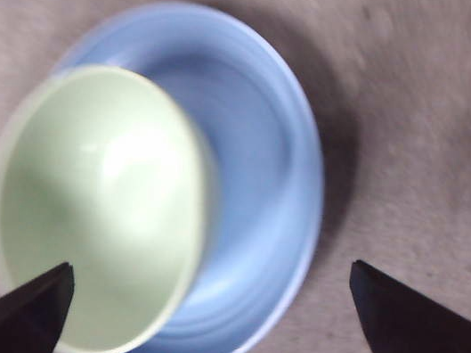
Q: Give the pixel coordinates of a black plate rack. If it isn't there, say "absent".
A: absent
Q: Under 5 centimetres from my fingertips to the plate seen at [267, 188]? Return a boolean. If it isn't there, say "absent".
A: False
Q: From the jaws, how far left or right is the bowl seen at [96, 205], in cm? No need to be exact. Spell it out. If it isn't there, say "absent".
A: Left: seven centimetres.
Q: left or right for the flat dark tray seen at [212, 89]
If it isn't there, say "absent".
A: absent
